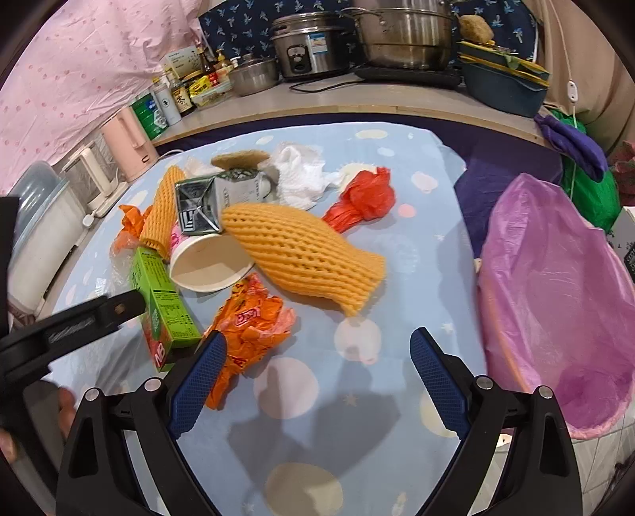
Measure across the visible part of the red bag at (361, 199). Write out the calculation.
True size ≈ 4.6 cm
Edges: (346, 186), (382, 217)
Size in the image = √((382 − 346)² + (217 − 186)²) = 48 px
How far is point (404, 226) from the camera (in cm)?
23.2
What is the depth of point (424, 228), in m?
0.228
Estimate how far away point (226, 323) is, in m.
0.148
